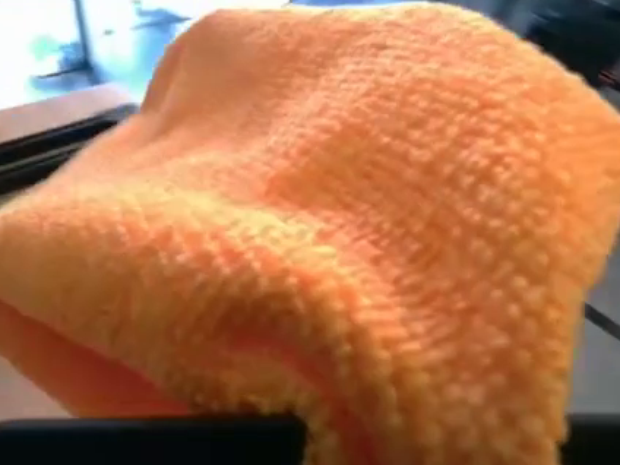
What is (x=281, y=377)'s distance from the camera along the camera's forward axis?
0.217ft

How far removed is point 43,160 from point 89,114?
12.3 centimetres

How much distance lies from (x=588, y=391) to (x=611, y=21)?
1.785 metres

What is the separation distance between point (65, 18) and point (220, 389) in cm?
328.3

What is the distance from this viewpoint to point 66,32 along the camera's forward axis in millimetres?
2633

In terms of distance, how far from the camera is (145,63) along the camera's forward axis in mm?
2671

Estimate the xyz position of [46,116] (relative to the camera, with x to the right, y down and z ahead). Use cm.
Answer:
(-37.6, -16.6, 65.9)

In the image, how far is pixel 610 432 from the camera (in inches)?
1.41

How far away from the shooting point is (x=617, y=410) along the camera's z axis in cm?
147.5

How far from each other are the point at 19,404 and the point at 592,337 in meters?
1.812

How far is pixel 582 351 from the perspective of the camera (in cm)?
163.1

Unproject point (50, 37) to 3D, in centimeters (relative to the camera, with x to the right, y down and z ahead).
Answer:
(-145.5, -109.4, 259.3)

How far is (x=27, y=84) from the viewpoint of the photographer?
2.282 m

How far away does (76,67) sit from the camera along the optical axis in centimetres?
244.8

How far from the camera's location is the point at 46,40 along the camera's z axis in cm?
256.9

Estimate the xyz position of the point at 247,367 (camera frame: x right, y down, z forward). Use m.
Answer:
(-0.009, 0.020, 0.069)

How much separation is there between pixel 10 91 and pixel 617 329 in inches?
109.29
